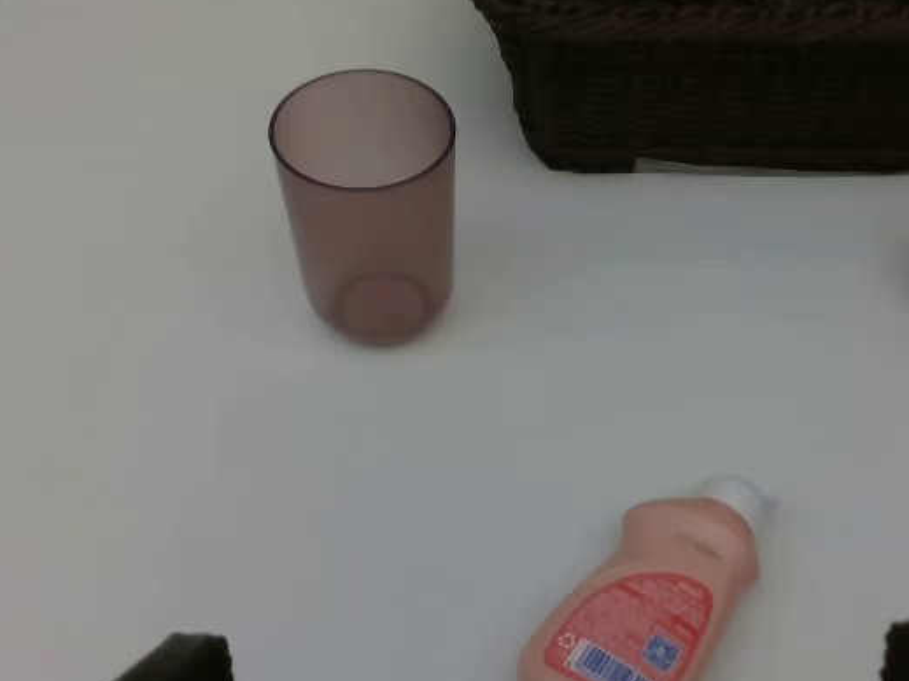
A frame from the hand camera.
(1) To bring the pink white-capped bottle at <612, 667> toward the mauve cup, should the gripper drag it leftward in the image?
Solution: Yes
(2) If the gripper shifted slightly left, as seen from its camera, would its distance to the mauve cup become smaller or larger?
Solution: Smaller
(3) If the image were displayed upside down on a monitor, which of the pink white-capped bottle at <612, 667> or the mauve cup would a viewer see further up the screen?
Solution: The pink white-capped bottle
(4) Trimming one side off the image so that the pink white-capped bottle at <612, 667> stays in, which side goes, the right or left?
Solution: Left
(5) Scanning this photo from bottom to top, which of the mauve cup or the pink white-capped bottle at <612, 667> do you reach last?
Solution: The mauve cup
